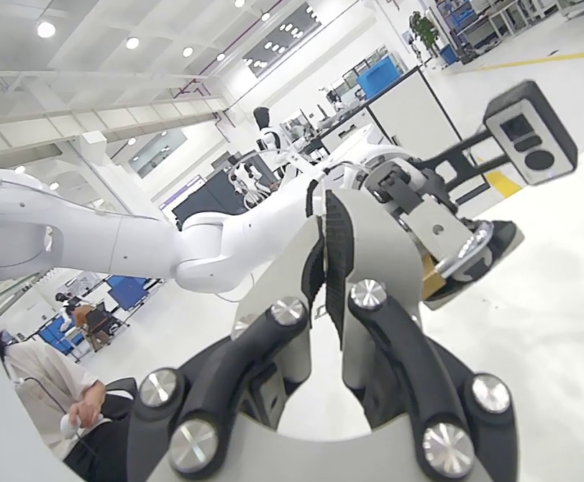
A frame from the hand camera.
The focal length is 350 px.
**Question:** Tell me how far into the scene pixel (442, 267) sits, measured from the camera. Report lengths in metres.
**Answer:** 0.216

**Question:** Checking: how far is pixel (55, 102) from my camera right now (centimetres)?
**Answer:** 519.5

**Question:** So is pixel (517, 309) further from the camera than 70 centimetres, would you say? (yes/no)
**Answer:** No.

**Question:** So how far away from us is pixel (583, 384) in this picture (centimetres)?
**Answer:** 26.8

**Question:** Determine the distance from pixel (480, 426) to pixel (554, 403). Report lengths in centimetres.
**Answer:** 29.5

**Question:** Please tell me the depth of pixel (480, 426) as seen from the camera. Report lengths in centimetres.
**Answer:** 6.5

